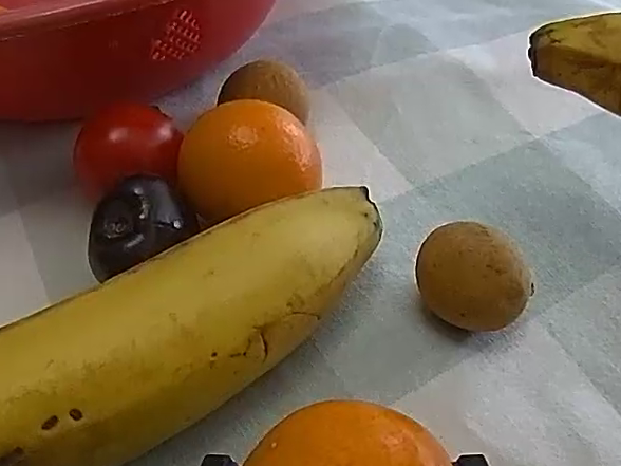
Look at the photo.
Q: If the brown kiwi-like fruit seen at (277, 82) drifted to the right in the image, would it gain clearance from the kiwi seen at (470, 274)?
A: no
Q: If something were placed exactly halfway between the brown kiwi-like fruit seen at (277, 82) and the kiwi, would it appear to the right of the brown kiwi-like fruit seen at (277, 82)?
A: yes
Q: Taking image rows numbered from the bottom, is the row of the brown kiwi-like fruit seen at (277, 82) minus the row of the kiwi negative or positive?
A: positive
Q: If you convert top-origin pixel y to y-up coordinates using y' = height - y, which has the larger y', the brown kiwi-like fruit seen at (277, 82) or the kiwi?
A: the brown kiwi-like fruit
